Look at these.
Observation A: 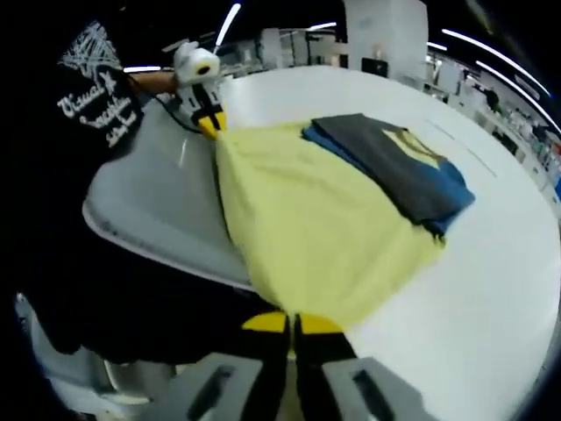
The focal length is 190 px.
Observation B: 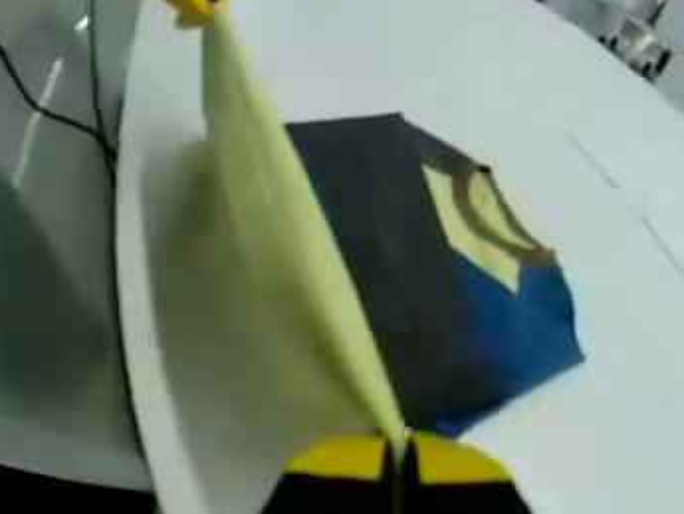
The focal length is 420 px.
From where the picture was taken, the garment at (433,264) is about 0.323 meters away.
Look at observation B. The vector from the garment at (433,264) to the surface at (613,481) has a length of 0.222 meters.
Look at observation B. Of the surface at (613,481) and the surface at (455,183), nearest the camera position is the surface at (613,481).
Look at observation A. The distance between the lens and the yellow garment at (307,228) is 0.172 meters.
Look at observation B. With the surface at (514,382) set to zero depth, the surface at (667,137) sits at 0.355 meters.
